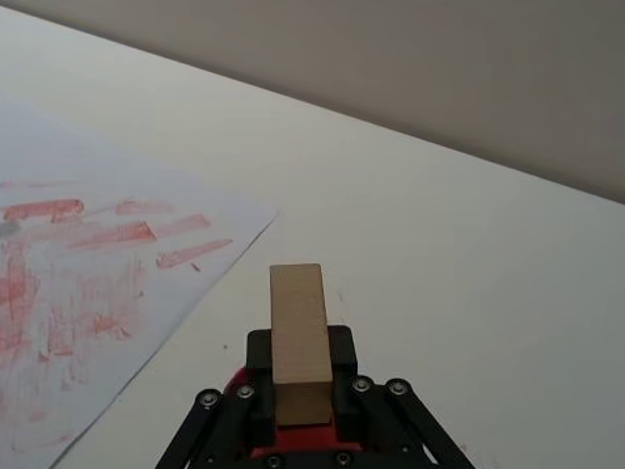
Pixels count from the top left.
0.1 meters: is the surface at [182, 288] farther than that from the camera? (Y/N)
Y
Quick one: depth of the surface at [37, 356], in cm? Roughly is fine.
Roughly 21 centimeters from the viewpoint.
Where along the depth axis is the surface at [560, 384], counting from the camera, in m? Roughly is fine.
0.23 meters or so.
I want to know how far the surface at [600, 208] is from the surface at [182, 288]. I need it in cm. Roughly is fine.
About 26 centimeters.
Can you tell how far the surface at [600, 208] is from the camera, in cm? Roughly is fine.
Looks like 32 centimeters.
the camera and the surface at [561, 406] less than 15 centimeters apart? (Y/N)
N
